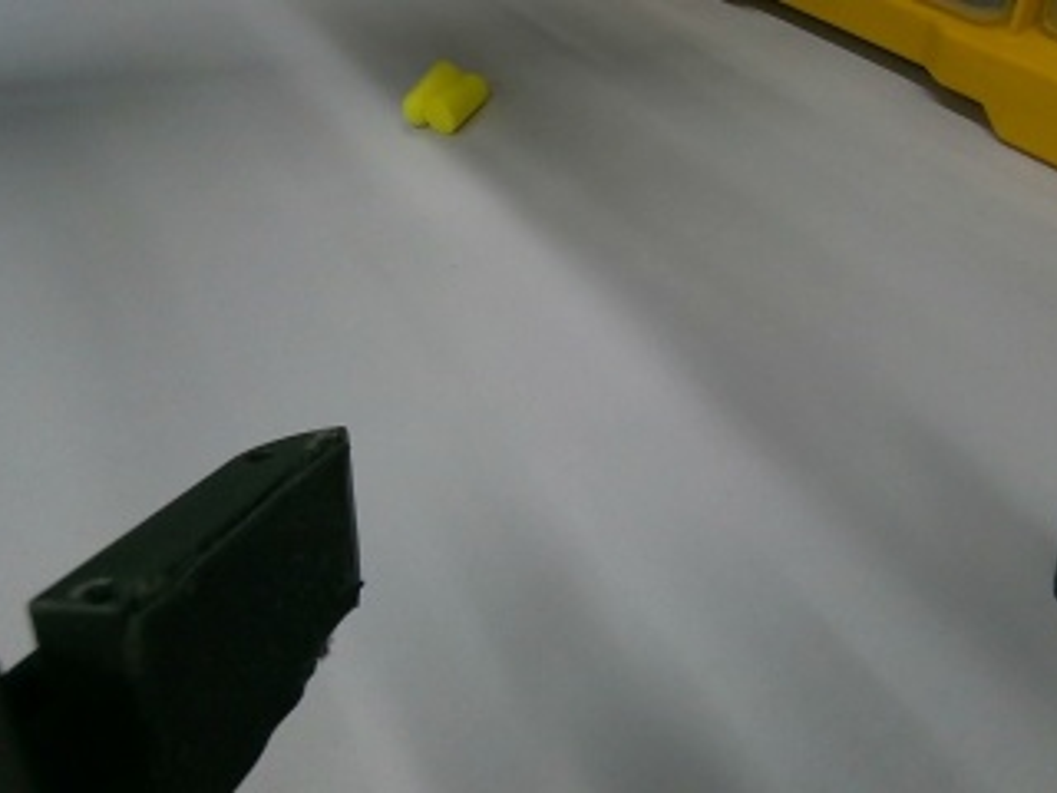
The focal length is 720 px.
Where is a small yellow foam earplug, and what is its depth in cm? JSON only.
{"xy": [447, 97], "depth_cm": 24.2}
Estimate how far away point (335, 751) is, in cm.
13.2
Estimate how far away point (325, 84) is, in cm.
27.7
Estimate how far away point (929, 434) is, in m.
0.154
